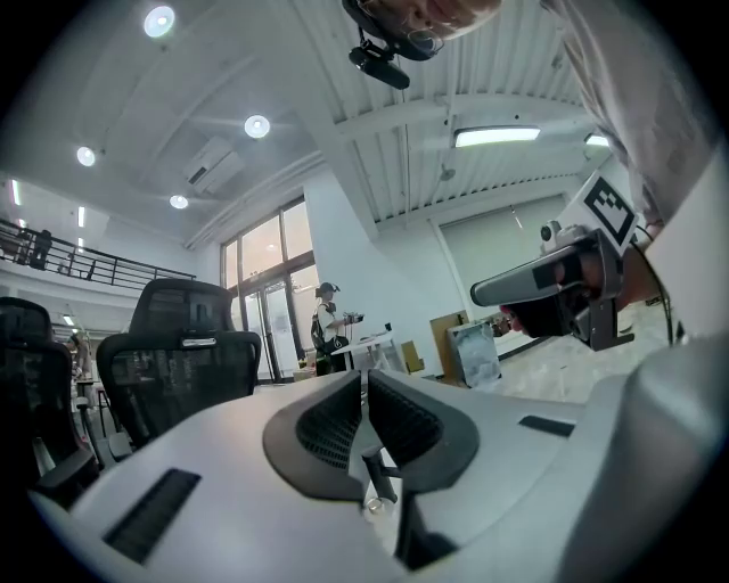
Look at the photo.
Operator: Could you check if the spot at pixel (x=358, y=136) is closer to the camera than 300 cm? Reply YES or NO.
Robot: YES
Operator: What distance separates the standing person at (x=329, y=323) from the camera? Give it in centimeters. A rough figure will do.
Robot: 199 cm
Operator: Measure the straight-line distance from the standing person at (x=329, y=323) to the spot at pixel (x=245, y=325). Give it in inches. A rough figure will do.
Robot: 124 in
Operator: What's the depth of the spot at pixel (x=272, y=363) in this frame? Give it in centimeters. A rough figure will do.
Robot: 344 cm
